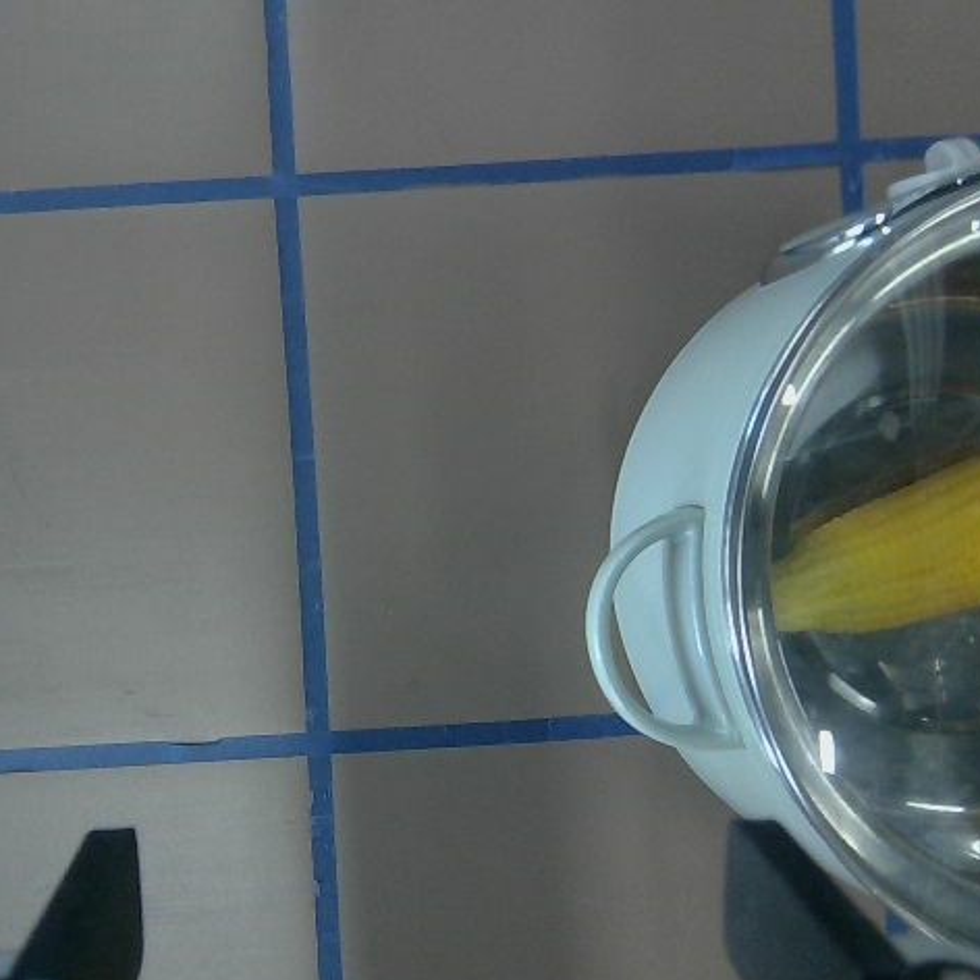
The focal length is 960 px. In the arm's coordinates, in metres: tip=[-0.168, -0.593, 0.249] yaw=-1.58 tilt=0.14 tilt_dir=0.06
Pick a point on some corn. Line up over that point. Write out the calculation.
Corn: at (906, 561)
Going straight down, the gripper lands at: (386, 657)
Offset right in the image ≈ 0.172 m
Offset up in the image ≈ 0.041 m
Image right, in the arm's axes = (cos(yaw), sin(yaw)) = (cos(-1.58), sin(-1.58)) = (-0.009, -1.000)
Image up, in the arm's axes = (-sin(yaw), cos(yaw)) = (1.000, -0.009)
Move = offset right * image right + offset up * image up = 0.172 * (-0.009, -1.000) + 0.041 * (1.000, -0.009) = (0.039, -0.172) m
New position = tip + move = (-0.168, -0.593) + (0.039, -0.172) = (-0.129, -0.765) m
Distance to move = sqrt(0.039^2 + (-0.172)^2) = 0.176 m
Lined up to begin with (within 0.02 m)? 0.176 >= 0.02, so no
